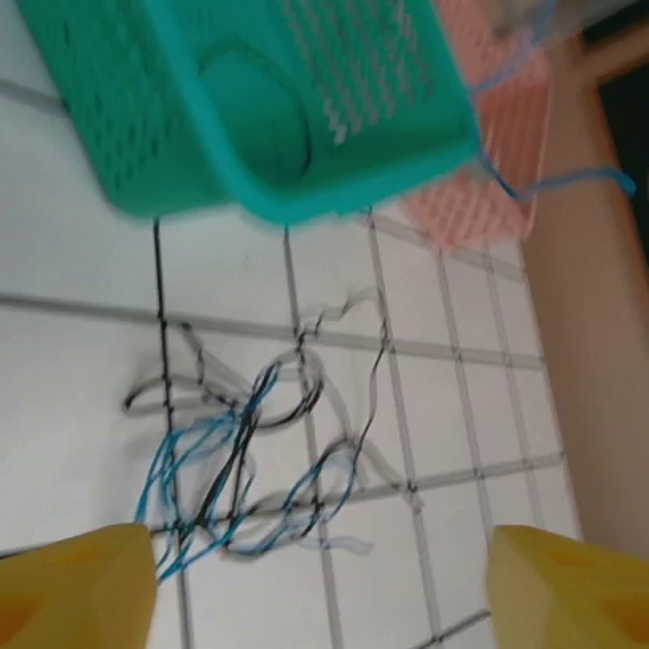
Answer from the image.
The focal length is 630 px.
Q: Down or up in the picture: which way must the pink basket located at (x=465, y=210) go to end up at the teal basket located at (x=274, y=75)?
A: up
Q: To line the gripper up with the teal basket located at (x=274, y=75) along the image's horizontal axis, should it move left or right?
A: left
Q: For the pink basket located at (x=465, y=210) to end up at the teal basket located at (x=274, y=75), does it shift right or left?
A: left
